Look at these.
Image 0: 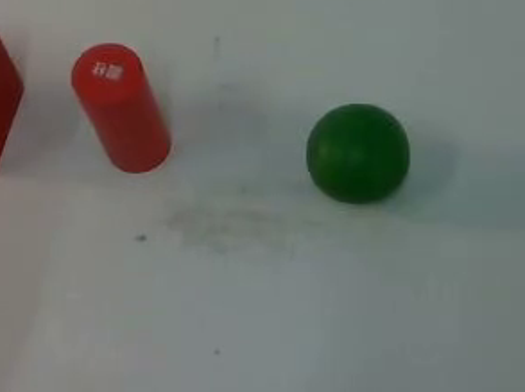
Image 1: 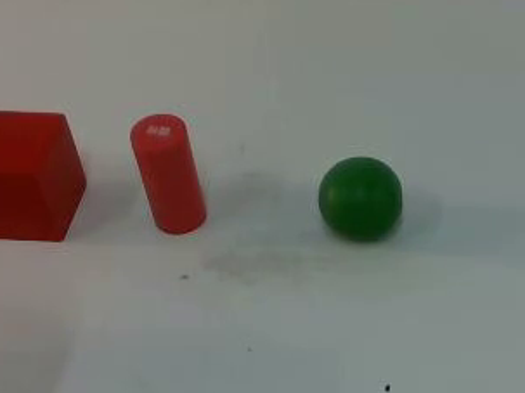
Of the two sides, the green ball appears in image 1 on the right.
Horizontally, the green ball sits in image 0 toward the right.
